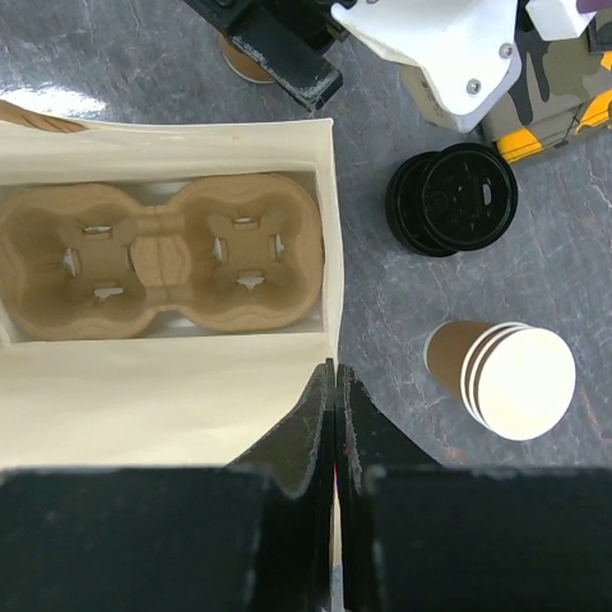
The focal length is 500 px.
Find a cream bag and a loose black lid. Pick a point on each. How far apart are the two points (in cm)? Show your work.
Cream bag: pixel (128, 422), depth ≈ 27.3 cm
Loose black lid: pixel (450, 200), depth ≈ 43.3 cm
Offset in the image plane ≈ 26.3 cm
Depth offset = 43.3 − 27.3 = 16.0 cm
Total distance = √(offset in the image plane² + depth offset²) = √(26.3² + 16.0²) = 30.8 cm
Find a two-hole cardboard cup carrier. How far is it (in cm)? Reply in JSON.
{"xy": [153, 256], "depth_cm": 32.6}
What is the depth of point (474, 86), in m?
0.20
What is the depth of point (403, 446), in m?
0.09
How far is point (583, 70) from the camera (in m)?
0.44
